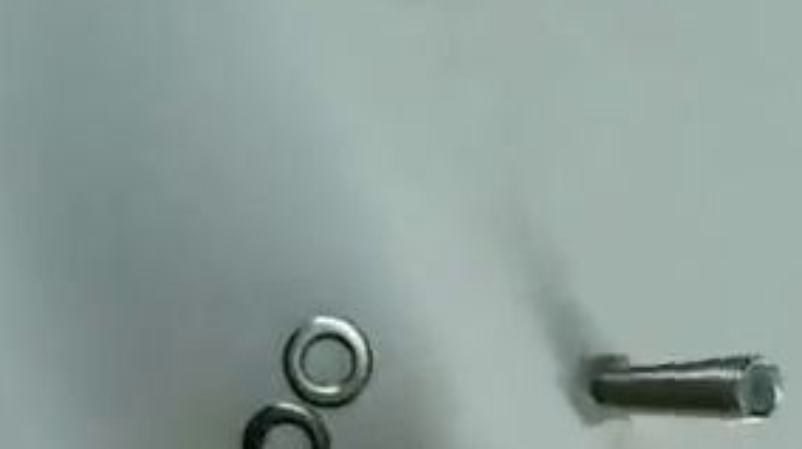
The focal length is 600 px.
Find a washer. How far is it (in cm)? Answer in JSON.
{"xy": [323, 331], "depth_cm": 12.6}
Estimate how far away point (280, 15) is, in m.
0.141
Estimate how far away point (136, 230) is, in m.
0.131
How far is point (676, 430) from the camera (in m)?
0.121
